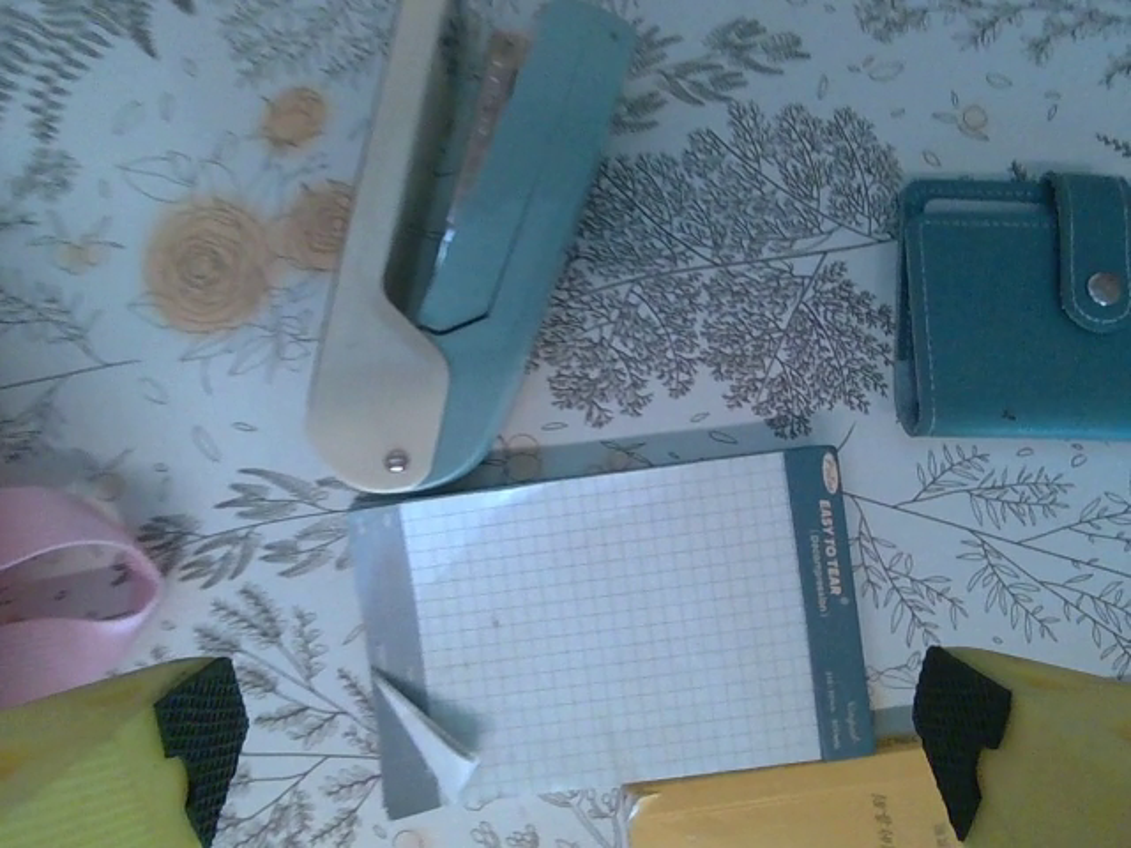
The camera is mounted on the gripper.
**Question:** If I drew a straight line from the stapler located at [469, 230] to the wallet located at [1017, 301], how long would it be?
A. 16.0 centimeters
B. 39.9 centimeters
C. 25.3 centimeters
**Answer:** A. 16.0 centimeters

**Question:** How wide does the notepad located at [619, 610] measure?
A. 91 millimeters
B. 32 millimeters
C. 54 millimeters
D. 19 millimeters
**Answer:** A. 91 millimeters

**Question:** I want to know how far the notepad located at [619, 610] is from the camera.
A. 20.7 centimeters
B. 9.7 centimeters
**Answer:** A. 20.7 centimeters

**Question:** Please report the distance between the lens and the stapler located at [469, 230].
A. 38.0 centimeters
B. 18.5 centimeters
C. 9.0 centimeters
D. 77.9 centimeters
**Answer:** B. 18.5 centimeters

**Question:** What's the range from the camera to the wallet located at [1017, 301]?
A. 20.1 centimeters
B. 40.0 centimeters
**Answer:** A. 20.1 centimeters

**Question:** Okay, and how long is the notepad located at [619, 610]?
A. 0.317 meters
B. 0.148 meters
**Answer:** B. 0.148 meters

